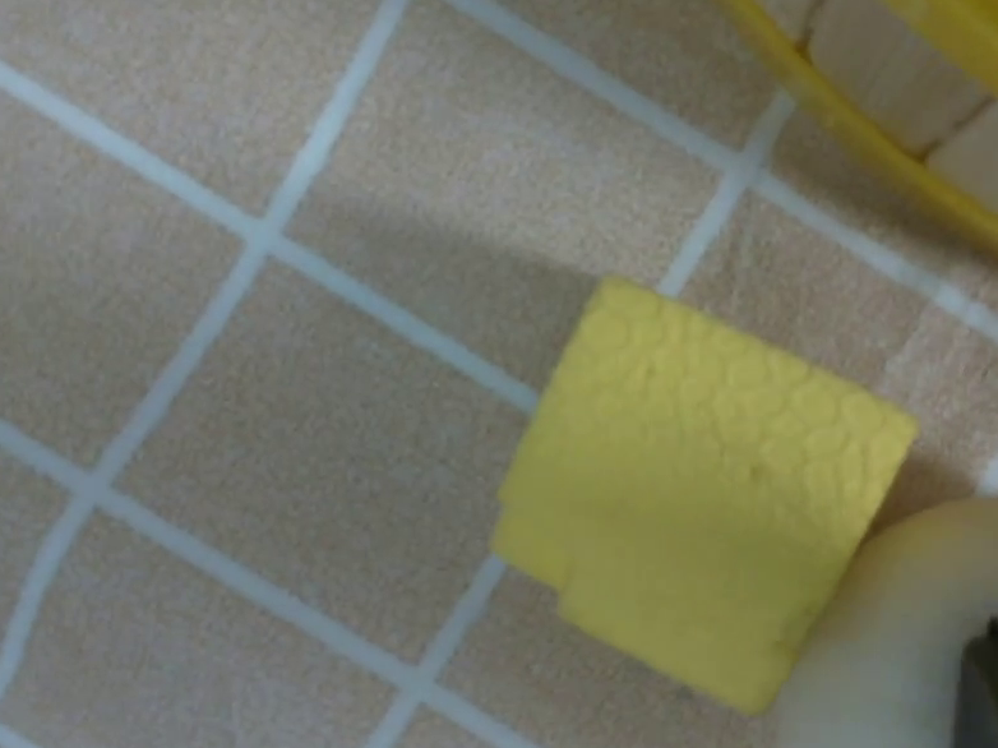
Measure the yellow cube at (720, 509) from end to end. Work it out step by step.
Real span ≈ 3.7 cm
Edge pixels: (535, 415), (842, 571)
Apparent span = √((842 − 535)² + (571 − 415)²) = 344 px
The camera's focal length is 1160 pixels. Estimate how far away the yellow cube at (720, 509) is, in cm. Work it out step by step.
Depth = focal length × real span ÷ apparent span = 1160 × 3.7 ÷ 344 = 12.5 cm
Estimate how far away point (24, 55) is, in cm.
17.6
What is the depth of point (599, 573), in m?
0.128
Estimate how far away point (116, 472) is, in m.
0.178
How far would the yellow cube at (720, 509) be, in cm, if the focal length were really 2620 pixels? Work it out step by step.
Depth = focal length × real span ÷ apparent span = 2620 × 3.7 ÷ 344 = 28.2 cm
